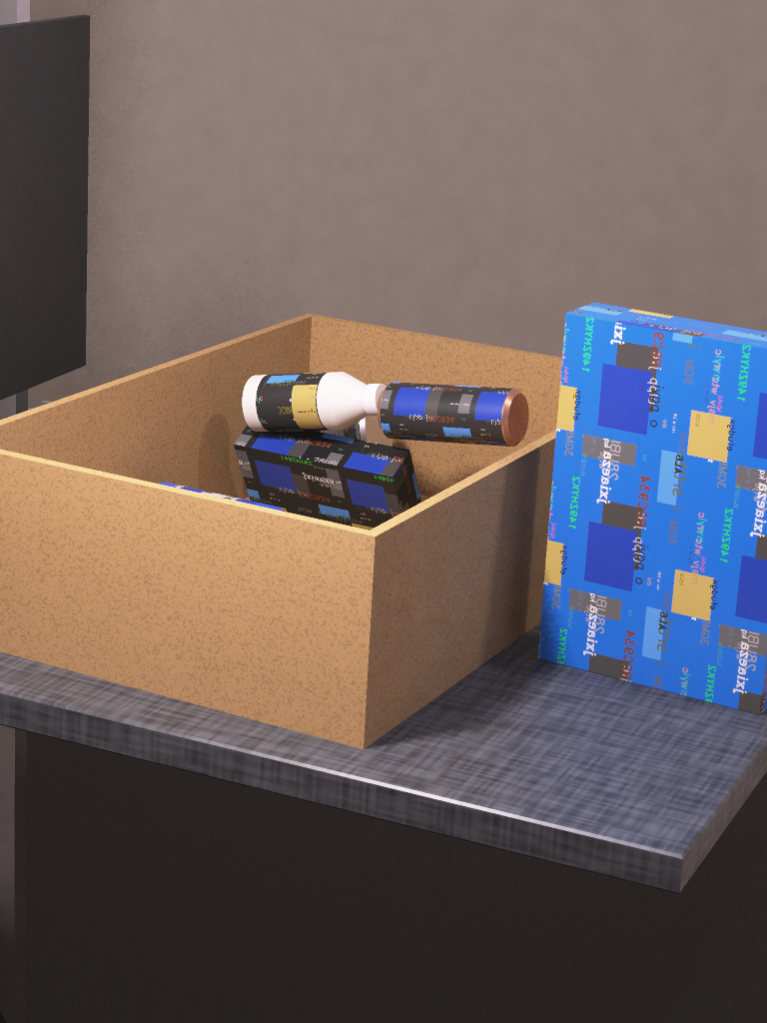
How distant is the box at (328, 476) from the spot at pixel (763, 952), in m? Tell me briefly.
Looks like 1.24 m.
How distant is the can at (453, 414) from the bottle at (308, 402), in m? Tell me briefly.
Looks like 0.15 m.
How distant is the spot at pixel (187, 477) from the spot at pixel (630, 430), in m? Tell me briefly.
Looks like 0.53 m.
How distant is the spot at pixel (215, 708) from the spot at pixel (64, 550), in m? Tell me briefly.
Looks like 0.18 m.
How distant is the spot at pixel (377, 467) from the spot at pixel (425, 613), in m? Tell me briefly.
Looks like 0.36 m.
